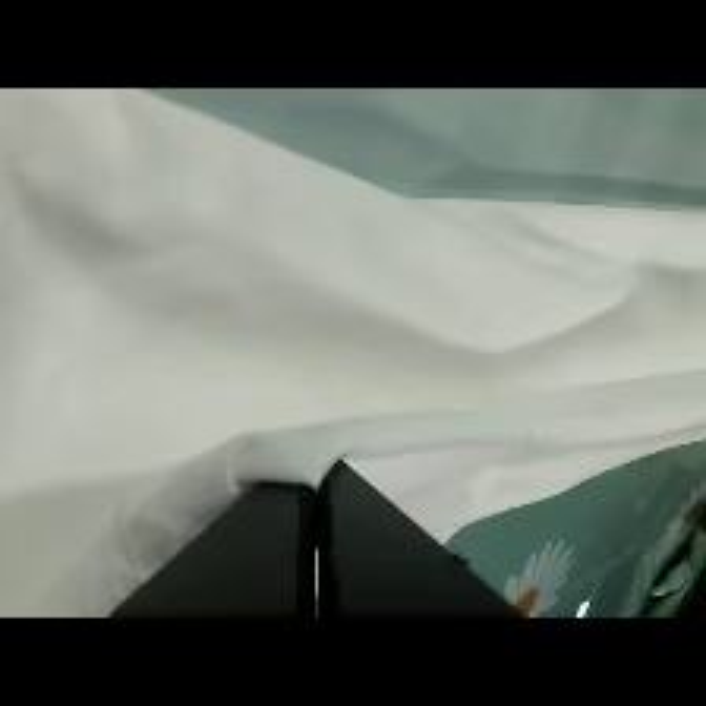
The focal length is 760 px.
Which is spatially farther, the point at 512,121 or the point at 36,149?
the point at 512,121

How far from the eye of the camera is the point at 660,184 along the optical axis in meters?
0.387

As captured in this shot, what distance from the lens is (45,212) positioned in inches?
7.55

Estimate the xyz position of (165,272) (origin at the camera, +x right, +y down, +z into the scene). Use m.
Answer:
(-0.047, -0.027, 0.219)

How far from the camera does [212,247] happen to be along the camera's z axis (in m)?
0.225

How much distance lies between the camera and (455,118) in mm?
269

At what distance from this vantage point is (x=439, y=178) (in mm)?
277

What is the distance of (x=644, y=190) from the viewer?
14.89 inches

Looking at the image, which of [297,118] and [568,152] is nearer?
[297,118]

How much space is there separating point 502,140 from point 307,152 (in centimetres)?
9.5

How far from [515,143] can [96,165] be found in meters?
0.173

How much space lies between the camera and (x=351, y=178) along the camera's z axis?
0.248m

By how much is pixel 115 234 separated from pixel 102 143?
0.079 feet

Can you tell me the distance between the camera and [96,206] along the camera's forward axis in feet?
0.645

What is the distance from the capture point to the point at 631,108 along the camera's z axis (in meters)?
0.342

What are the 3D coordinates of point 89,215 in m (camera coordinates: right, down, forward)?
(-0.062, -0.039, 0.197)

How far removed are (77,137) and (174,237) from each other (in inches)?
1.54

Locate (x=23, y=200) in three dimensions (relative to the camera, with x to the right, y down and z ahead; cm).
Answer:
(-7.6, -4.1, 18.7)

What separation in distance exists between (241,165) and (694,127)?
0.278m

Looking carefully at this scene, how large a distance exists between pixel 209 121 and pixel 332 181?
50mm

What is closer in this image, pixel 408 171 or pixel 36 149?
pixel 36 149
